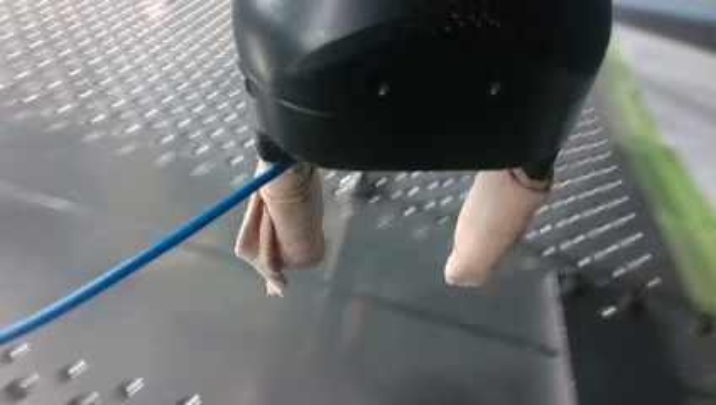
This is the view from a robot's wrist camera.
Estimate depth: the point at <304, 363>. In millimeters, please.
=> Maybe 193 millimeters.
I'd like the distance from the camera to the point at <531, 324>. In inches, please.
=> Its depth is about 9.3 inches.
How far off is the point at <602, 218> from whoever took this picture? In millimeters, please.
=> Roughly 323 millimeters from the viewpoint.
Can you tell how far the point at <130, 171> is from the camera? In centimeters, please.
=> 25.7 centimeters from the camera.
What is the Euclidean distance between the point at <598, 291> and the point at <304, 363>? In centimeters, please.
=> Looks like 15.7 centimeters.
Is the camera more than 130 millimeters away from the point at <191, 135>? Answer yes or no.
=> yes
